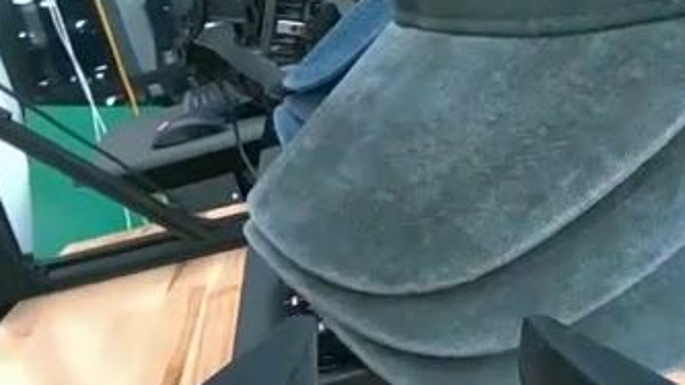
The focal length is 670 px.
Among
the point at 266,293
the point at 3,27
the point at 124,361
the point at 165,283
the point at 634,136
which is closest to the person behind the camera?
the point at 634,136

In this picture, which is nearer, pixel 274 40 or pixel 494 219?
pixel 494 219

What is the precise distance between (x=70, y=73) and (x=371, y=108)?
415.2 centimetres

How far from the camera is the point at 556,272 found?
178 mm

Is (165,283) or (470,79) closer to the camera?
(470,79)

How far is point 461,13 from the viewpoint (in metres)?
0.20

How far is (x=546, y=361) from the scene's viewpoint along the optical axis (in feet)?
0.30

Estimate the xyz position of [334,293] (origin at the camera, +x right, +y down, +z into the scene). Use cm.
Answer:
(-0.2, 2.9, 19.0)

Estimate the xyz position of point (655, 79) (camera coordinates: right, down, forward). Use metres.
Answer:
(0.080, -0.029, 0.170)

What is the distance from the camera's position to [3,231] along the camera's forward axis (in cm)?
75.0

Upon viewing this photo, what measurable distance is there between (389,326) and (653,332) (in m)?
0.07

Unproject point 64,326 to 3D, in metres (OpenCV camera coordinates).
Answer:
(-0.262, 0.127, 0.634)

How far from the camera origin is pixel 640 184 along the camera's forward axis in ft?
0.58

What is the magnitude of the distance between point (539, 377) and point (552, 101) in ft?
0.34

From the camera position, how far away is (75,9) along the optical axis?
153.85 inches

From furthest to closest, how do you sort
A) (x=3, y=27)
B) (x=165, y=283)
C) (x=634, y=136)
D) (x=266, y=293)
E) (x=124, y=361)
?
(x=3, y=27) → (x=165, y=283) → (x=124, y=361) → (x=266, y=293) → (x=634, y=136)

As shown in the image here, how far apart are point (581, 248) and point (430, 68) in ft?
0.22

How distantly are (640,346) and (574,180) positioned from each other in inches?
1.97

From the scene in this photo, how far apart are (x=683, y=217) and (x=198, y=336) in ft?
1.46

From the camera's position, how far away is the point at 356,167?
0.20 meters

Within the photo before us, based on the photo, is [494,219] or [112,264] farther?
[112,264]

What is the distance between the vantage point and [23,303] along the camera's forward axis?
0.73m

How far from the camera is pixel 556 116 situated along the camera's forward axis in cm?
17.9
